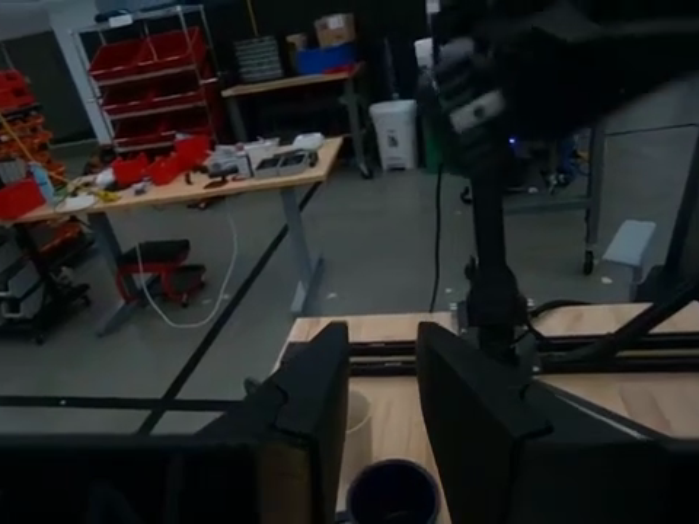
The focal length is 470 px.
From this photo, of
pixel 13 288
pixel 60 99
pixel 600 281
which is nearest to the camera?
pixel 600 281

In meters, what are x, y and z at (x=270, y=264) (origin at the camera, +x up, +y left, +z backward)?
(-0.016, 0.556, -3.304)

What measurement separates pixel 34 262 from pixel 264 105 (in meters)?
2.703

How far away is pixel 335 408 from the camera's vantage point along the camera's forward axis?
7.8 cm

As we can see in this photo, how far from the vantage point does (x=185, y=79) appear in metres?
4.762

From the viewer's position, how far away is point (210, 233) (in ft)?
13.156

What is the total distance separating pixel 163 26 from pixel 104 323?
3495mm

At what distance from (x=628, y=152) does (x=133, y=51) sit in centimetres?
478.3

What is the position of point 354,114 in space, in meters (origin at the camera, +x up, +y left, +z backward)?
(1.429, -0.048, -4.571)

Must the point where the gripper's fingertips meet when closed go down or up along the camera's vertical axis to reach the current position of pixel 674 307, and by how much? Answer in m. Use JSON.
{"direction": "down", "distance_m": 0.045}

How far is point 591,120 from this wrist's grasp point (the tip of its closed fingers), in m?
0.175

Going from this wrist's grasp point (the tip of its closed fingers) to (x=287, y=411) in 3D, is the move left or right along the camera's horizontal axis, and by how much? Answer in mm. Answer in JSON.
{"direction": "left", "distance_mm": 18}

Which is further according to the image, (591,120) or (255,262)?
(255,262)

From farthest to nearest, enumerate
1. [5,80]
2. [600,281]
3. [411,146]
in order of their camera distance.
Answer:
[411,146]
[5,80]
[600,281]

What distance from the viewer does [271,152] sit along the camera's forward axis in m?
2.631

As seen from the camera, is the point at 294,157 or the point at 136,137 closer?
the point at 294,157

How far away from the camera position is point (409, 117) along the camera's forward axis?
4.413 metres

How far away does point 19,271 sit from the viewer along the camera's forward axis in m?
2.882

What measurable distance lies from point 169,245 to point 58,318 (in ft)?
2.987

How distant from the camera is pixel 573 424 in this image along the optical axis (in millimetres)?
61

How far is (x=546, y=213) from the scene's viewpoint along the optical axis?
325.8 cm

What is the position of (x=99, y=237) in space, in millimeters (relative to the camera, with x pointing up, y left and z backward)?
(149, 1548, -2902)

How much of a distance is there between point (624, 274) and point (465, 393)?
1.560 metres

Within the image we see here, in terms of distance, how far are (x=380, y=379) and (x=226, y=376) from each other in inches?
66.13

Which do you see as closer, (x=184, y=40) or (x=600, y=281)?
(x=600, y=281)

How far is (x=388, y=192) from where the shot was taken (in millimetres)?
4236

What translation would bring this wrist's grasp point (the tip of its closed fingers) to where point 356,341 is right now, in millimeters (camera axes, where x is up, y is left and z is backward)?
(-129, -2, -778)
